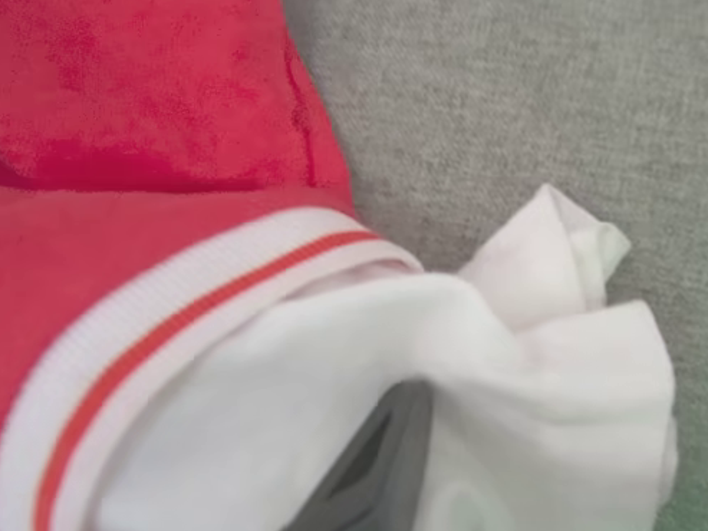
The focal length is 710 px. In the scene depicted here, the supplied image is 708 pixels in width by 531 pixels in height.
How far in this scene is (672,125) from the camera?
4.75 inches

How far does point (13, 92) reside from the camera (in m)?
0.140

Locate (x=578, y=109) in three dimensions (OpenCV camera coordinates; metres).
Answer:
(0.041, -0.029, 0.128)

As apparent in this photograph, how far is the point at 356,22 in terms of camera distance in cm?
15.1

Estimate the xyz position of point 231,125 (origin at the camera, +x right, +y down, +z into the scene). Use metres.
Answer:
(-0.021, -0.025, 0.138)

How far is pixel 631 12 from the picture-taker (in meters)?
0.128

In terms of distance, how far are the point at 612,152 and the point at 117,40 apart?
0.297 feet

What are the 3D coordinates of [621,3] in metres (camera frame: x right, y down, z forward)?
(0.050, -0.051, 0.130)

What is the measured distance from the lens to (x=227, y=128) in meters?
0.138

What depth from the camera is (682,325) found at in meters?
0.114

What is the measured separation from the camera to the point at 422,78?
0.467ft

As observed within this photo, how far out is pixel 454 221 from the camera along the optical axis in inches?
5.24

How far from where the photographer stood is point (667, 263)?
11.6cm
